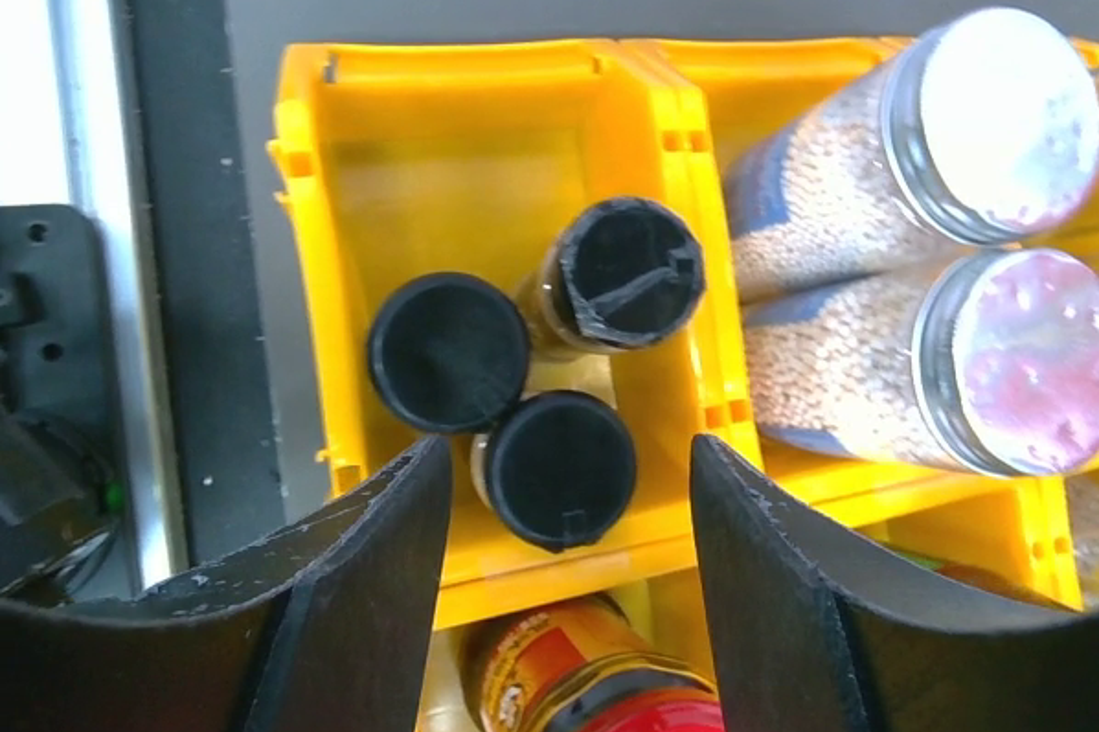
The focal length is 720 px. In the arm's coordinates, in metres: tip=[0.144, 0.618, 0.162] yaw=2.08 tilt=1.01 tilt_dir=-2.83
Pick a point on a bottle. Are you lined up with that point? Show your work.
Bottle: pixel (965, 144)
Where the gripper would land if it went straight down: (529, 447)
Gap right in the picture ≈ 0.093 m
Gap up in the picture ≈ 0.073 m
Picture right, in the arm's axes = (cos(yaw), sin(yaw)) = (cos(2.08), sin(2.08)) = (-0.487, 0.873)
Picture up, in the arm's axes = (-sin(yaw), cos(yaw)) = (-0.873, -0.487)
Move = gap right × picture right + gap up × picture up = 0.093 × (-0.487, 0.873) + 0.073 × (-0.873, -0.487) = (-0.109, 0.046) m
New position = tip + move = (0.144, 0.618) + (-0.109, 0.046) = (0.035, 0.664) m
Distance to move = √((-0.109)² + 0.046²) = 0.118 m
Lined up (within 0.02 m)? 0.118 ≥ 0.02, so no
